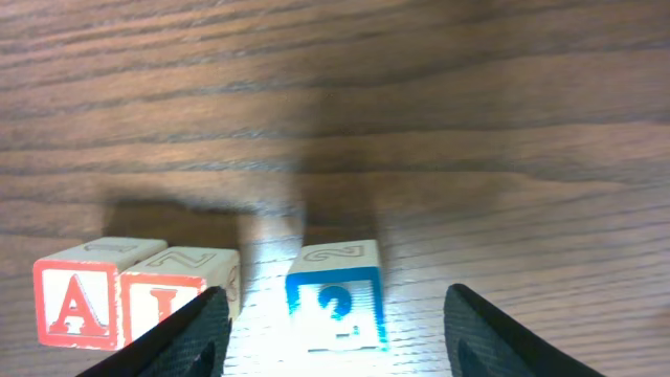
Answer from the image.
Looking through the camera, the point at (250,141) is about 5.2 in away.
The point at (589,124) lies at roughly 4.7 in from the camera.
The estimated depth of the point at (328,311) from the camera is 4.1 in.
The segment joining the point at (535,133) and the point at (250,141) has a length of 4.1 in.
